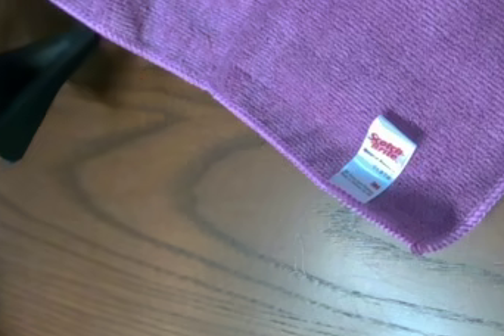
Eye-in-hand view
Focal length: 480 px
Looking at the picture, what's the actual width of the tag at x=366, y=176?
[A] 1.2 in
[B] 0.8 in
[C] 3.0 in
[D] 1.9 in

B

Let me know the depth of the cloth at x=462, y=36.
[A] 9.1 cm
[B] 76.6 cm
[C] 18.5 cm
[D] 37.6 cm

C

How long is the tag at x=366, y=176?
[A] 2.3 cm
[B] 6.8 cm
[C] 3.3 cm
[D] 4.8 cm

C

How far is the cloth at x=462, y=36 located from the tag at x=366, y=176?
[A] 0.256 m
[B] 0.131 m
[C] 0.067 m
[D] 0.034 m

C

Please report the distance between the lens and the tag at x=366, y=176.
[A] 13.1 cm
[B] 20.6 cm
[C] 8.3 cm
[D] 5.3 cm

B

